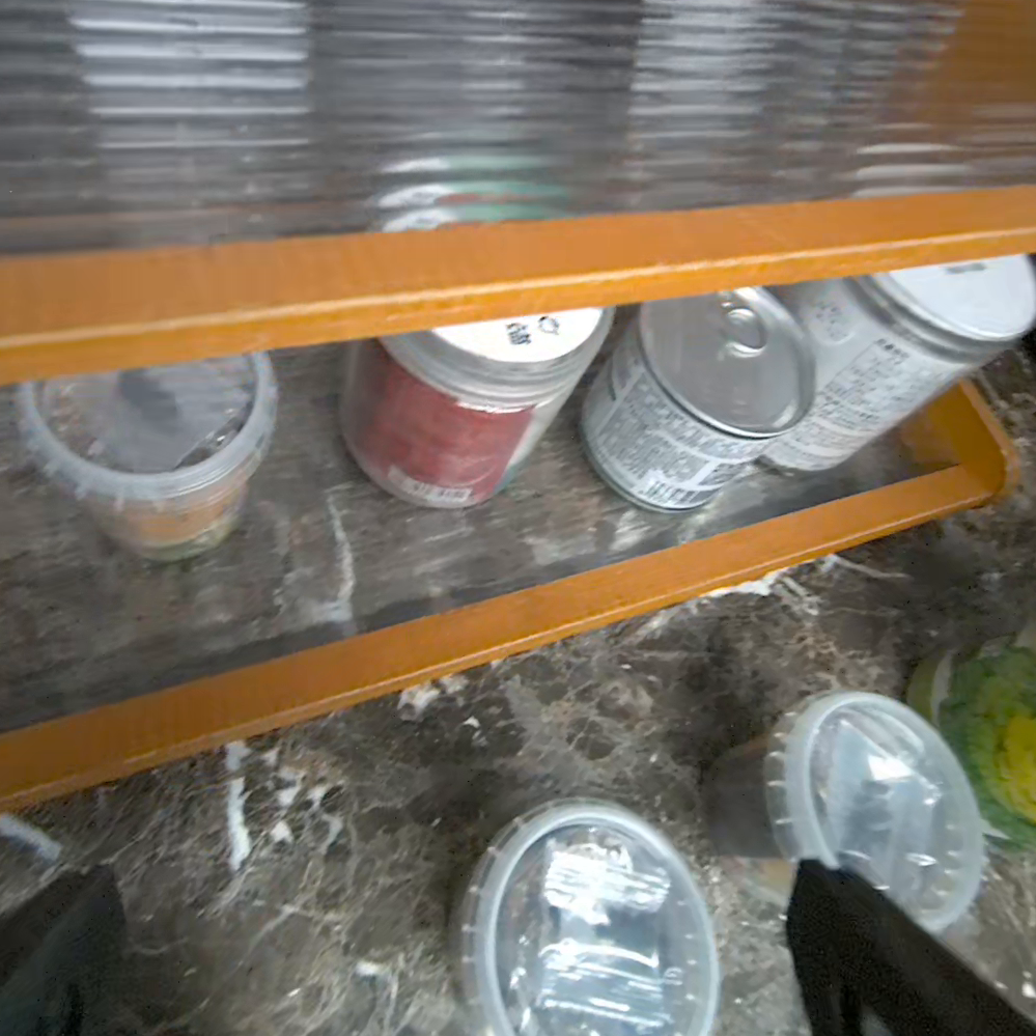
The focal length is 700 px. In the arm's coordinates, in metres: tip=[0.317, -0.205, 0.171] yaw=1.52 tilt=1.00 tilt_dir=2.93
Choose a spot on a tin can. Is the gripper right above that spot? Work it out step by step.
Tin can: at (705, 383)
Where the gripper would land: (341, 913)
Offset right in the image ≈ 0.116 m
Offset up in the image ≈ 0.164 m
Image right, in the arm's axes = (cos(yaw), sin(yaw)) = (cos(1.52), sin(1.52)) = (0.051, 0.999)
Image up, in the arm's axes = (-sin(yaw), cos(yaw)) = (-0.999, 0.051)
Move = offset right × image right + offset up × image up = 0.116 × (0.051, 0.999) + 0.164 × (-0.999, 0.051) = (-0.158, 0.124) m
Goal = tip + move = (0.317, -0.205) + (-0.158, 0.124) = (0.159, -0.081) m
Distance to move = √((-0.158)² + 0.124²) = 0.201 m
Lined up (within 0.02 m)? 0.201 ≥ 0.02, so no
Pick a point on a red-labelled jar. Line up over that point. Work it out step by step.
Red-labelled jar: at (456, 396)
Where the gripper would land: (341, 913)
Offset right in the image ≈ 0.016 m
Offset up in the image ≈ 0.132 m
Image right, in the arm's axes = (cos(yaw), sin(yaw)) = (cos(1.52), sin(1.52)) = (0.051, 0.999)
Image up, in the arm's axes = (-sin(yaw), cos(yaw)) = (-0.999, 0.051)
Move = offset right × image right + offset up × image up = 0.016 × (0.051, 0.999) + 0.132 × (-0.999, 0.051) = (-0.131, 0.023) m
Goal = tip + move = (0.317, -0.205) + (-0.131, 0.023) = (0.186, -0.182) m
Distance to move = √((-0.131)² + 0.023²) = 0.133 m
Lined up to begin with (within 0.02 m)? 0.133 ≥ 0.02, so no
